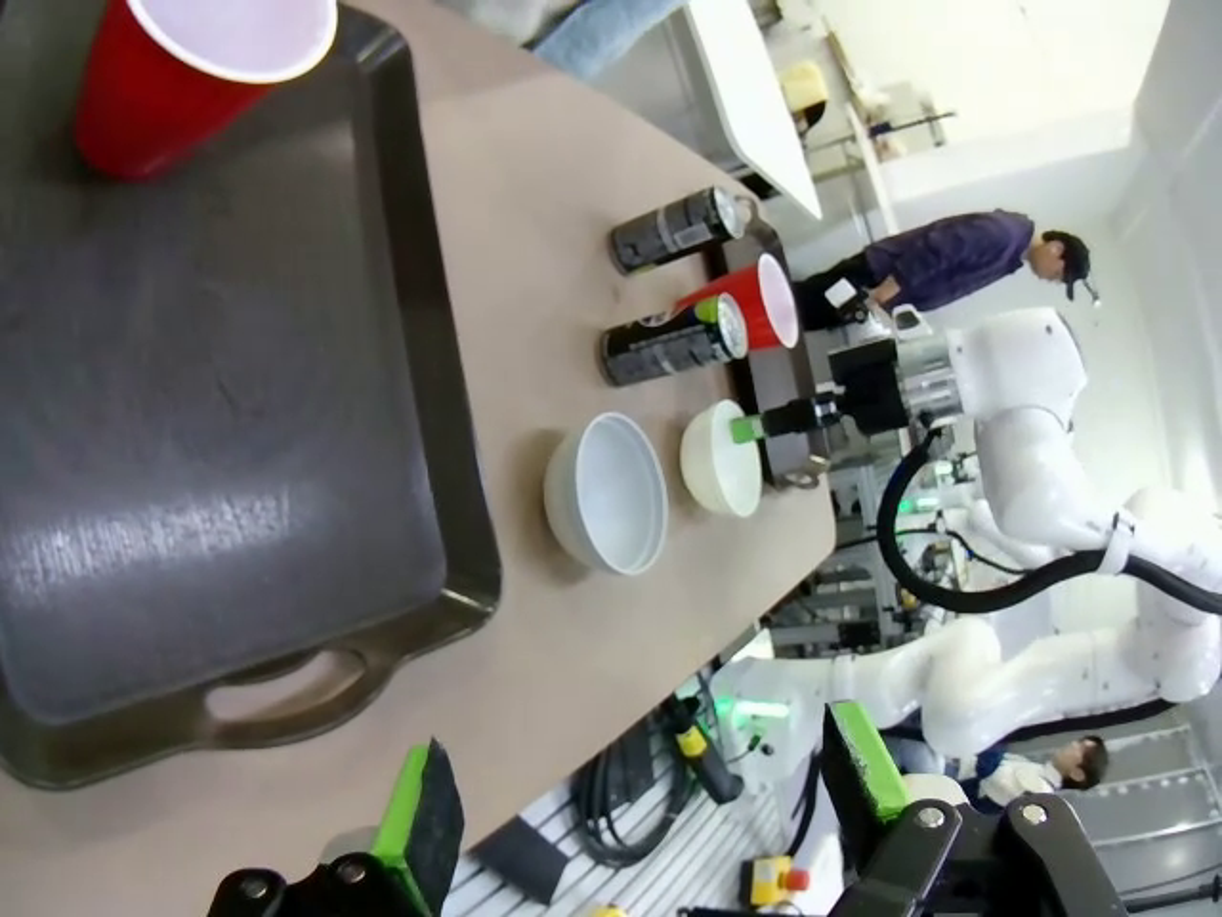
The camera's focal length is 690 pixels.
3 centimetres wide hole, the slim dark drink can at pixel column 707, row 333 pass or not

no

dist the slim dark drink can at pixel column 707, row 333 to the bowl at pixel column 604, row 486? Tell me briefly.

13.9 centimetres or so.

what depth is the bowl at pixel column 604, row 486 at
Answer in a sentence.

I'd say 51.7 centimetres.

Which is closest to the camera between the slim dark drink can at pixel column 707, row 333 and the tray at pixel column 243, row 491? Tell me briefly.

Closer: the tray

